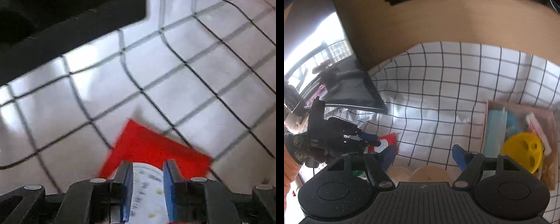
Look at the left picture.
How much more remote from the camera is the spot at pixel <185, 114> than the spot at pixel <172, 173>? Report lengths in mm.
Looks like 106mm.
Need the farther of the flat red packet near <157, 150> and the spot at pixel <252, 54> from the camera.
The spot at pixel <252, 54> lies farther out.
the depth at the checked cloth near <225, 55>? Report lengths in mm.
The depth is 251mm.
How far does the spot at pixel <125, 193> lie from the point of view of this shot? Report lengths in mm.
Roughly 101mm.
What's the distance from my viewpoint to the spot at pixel <222, 150>? Report lengths in mm.
It's roughly 209mm from the lens.
